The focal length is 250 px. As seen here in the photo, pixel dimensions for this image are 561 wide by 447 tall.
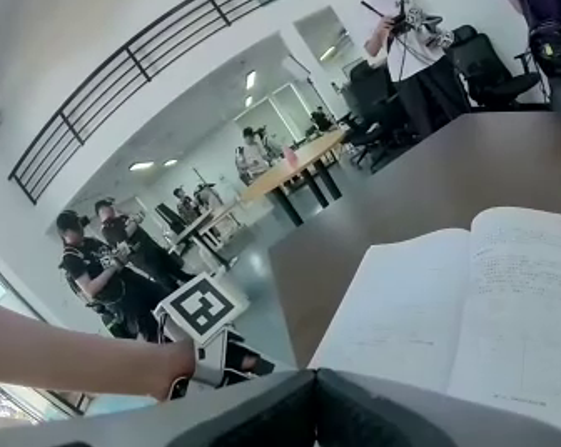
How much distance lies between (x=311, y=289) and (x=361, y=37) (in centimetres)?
435.0

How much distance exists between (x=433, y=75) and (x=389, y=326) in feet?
5.844

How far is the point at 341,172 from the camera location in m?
3.693

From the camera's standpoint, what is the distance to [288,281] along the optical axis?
0.529 m

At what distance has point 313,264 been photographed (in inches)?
20.56

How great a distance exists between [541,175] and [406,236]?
0.862ft

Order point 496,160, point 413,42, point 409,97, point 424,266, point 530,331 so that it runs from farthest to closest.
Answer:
point 409,97 > point 413,42 > point 496,160 > point 424,266 > point 530,331

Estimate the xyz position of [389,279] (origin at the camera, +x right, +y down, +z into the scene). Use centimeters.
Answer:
(16.0, 8.1, 34.2)

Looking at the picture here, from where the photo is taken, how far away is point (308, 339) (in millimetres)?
354

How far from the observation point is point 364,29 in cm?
316.2

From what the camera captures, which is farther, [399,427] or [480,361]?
[480,361]

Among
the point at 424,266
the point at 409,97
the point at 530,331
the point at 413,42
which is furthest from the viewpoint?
the point at 409,97

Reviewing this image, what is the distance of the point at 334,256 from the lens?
19.51 inches

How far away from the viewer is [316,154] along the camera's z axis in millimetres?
1719

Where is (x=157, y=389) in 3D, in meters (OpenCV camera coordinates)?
(-0.136, 0.172, 0.228)

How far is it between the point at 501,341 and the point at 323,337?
23.3 centimetres

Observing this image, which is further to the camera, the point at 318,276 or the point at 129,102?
the point at 129,102

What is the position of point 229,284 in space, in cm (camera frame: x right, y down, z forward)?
(-45.1, 52.6, 216.6)

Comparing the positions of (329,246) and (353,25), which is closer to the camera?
(329,246)

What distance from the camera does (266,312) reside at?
2028mm

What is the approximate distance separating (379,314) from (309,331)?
0.384 ft

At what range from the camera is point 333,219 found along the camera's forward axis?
25.20 inches

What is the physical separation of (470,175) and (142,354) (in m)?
0.611
